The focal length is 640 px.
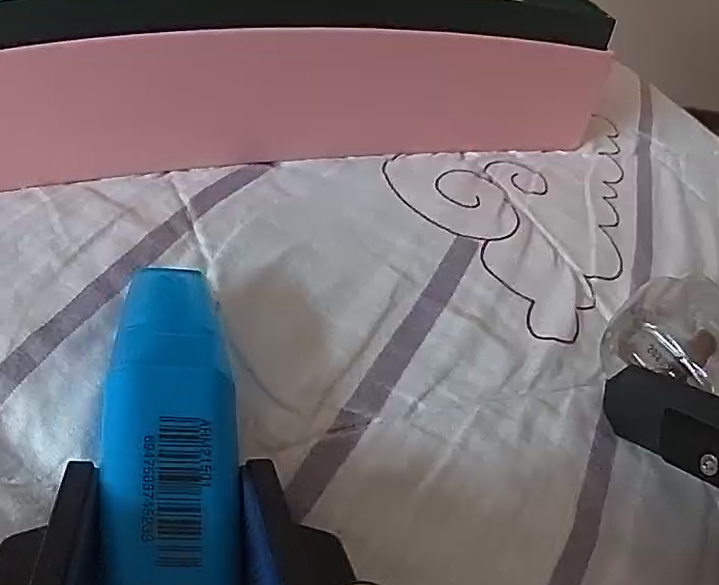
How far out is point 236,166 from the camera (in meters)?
0.192

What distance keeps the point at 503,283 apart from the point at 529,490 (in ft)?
0.210

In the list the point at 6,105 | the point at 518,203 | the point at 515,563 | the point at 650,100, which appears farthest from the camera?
the point at 650,100

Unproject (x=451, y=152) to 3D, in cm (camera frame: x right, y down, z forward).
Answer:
(3.5, -4.9, 22.6)

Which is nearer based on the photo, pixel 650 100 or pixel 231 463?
pixel 231 463

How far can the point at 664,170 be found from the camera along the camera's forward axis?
10.23 inches

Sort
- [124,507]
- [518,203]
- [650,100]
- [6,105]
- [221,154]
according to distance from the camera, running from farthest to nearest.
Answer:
[650,100] → [518,203] → [221,154] → [6,105] → [124,507]

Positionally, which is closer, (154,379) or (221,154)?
(154,379)

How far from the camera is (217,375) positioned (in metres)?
0.116

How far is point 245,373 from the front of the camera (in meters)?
0.138

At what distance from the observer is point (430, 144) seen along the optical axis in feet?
0.720

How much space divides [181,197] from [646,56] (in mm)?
2190

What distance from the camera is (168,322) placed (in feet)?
0.396

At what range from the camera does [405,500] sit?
126 mm

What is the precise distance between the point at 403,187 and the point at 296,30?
0.060 meters

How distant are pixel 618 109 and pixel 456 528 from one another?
244mm

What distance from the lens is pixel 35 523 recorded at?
10.0 cm

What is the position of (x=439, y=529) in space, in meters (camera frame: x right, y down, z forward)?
(0.018, 0.047, 0.124)

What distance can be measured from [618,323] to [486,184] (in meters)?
0.068

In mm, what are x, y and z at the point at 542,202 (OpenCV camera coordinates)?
(65, -31, 215)

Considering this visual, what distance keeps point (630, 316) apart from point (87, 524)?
0.498 feet

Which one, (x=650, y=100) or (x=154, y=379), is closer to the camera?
(x=154, y=379)

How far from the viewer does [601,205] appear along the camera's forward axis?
22.4cm
